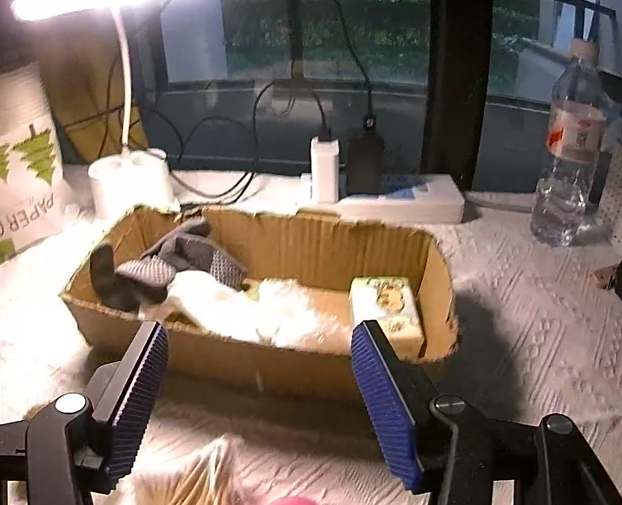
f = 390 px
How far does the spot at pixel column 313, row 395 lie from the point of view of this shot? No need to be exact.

Roughly 10 inches.

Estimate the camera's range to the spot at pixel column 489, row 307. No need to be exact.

Roughly 13 inches.

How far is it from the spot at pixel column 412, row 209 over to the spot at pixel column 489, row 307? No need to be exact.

Roughly 6 inches.

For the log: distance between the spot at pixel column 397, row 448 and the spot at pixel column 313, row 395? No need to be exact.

Roughly 7 inches.

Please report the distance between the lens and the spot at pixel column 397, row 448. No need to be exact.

Roughly 3 inches.

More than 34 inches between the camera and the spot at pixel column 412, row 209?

No.

